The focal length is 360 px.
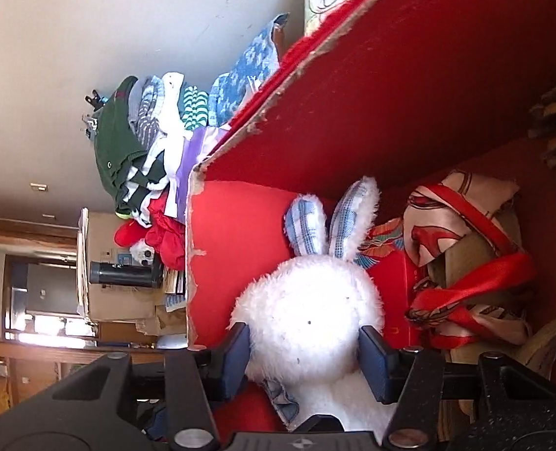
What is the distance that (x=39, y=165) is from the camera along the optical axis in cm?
122.3

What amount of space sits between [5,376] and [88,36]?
98.02 inches

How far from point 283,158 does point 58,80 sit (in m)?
0.843

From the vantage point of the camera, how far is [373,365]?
105mm

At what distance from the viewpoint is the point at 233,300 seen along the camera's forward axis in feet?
0.678

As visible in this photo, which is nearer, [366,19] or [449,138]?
[366,19]

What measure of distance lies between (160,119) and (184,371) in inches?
24.25

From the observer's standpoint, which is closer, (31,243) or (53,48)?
(53,48)

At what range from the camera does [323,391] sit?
0.418ft

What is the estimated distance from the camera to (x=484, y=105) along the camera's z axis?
13.4 cm

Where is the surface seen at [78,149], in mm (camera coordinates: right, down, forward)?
(-696, -270, 1119)

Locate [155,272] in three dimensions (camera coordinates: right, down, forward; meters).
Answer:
(-0.326, 0.122, 0.926)

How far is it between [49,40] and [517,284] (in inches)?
34.24

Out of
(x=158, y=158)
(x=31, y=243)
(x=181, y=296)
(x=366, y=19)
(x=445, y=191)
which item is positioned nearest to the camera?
(x=366, y=19)

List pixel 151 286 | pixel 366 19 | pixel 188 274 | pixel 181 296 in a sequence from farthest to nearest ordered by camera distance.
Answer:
pixel 151 286
pixel 181 296
pixel 188 274
pixel 366 19

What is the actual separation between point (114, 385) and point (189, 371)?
1.9cm

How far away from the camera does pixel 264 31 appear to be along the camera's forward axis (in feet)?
1.743

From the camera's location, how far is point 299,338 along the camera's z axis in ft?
0.421

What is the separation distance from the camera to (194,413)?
0.063 m

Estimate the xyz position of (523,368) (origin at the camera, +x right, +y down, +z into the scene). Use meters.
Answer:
(0.061, 0.035, 0.071)

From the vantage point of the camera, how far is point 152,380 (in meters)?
0.081

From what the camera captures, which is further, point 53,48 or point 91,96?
point 91,96

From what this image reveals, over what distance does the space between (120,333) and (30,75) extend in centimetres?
331.2
